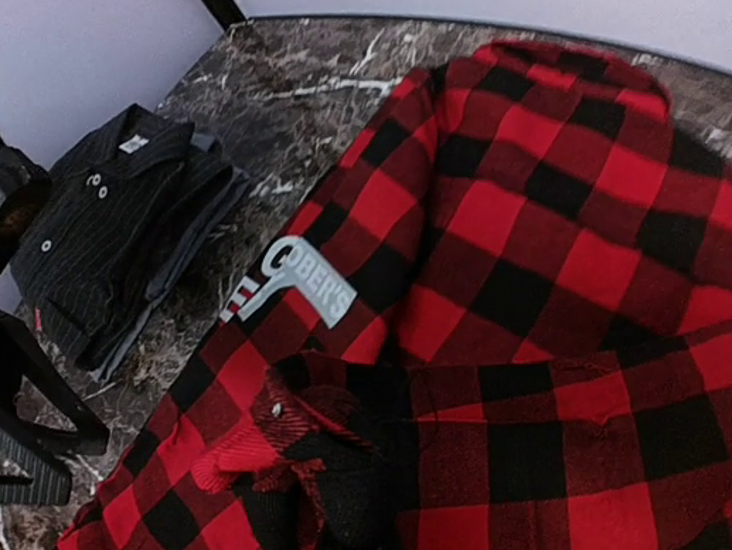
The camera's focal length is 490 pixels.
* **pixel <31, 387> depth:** 16.4 in.
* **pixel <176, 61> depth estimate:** 24.5 in.
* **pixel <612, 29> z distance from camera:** 14.2 in.
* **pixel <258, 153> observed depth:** 17.1 in.
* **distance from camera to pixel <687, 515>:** 6.9 in.
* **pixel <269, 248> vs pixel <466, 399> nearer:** Pixel <466, 399>.
